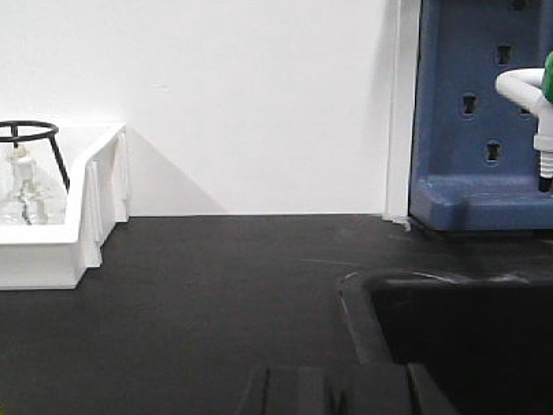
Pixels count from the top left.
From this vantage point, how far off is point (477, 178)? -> It's roughly 0.800 meters from the lens.
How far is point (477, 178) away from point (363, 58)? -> Approximately 0.197 meters.
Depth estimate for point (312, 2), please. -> It's 0.770 meters away.
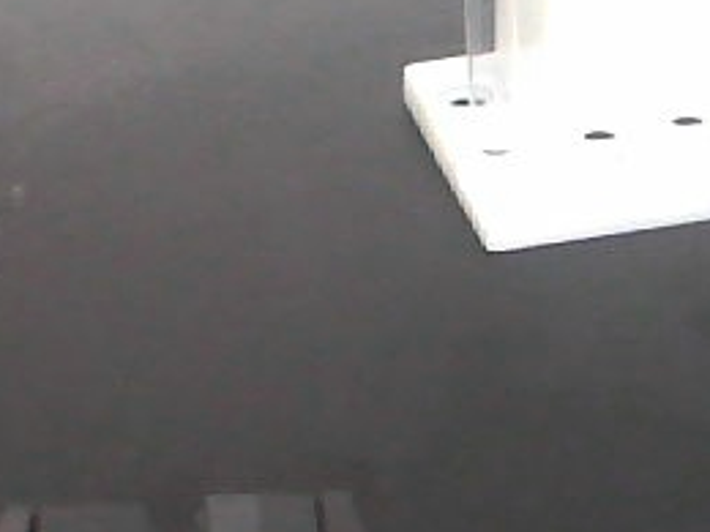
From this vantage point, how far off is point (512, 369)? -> It's roughly 0.348 meters from the lens.
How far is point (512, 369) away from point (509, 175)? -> Approximately 0.084 meters.
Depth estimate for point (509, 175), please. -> It's 0.413 meters away.
